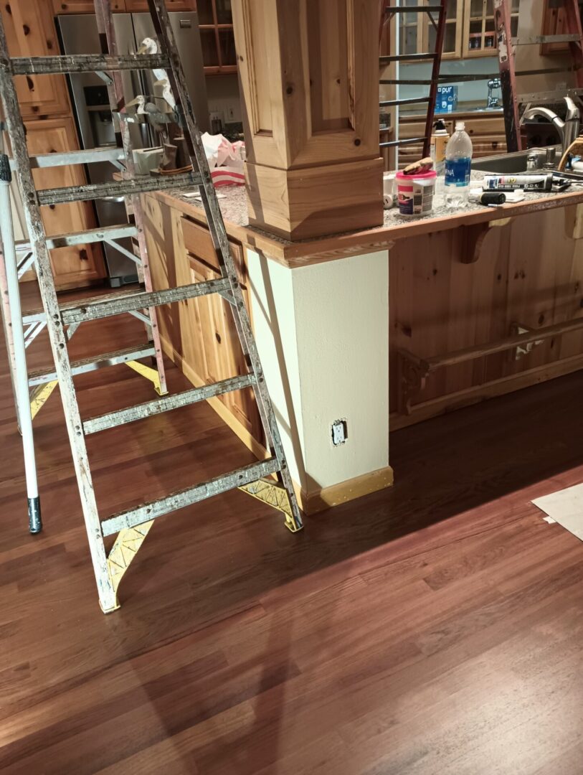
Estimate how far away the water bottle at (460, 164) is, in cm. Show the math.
Edges: (460, 120), (456, 208)
Physical span ≈ 28.7 cm
Apparent span = √((460 - 456)² + (208 - 120)²) = 88 px
Focal length ≈ 640 px
Depth = focal length · physical span / apparent span = 640 · 28.7 / 88 = 208.7 cm
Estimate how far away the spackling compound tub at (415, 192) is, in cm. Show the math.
Edges: (415, 173), (415, 215)
Physical span ≈ 12.5 cm
Apparent span = 215 - 173 = 42 px
Depth = focal length · physical span / apparent span = 640 · 12.5 / 42 = 190.5 cm
